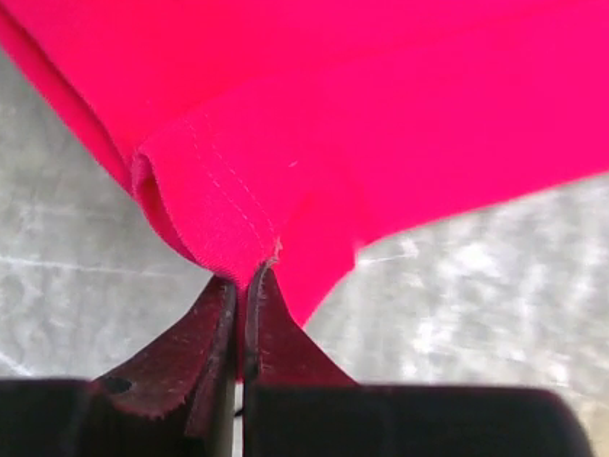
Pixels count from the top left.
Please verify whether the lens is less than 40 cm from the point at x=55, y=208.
Yes.
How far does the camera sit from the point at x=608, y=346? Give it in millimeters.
285 mm.
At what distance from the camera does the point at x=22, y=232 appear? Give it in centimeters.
22.1 cm.
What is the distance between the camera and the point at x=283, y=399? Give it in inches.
1.3 in.
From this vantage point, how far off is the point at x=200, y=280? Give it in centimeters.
24.0 cm.
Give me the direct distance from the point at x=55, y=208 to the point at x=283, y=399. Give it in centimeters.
21.3 cm.
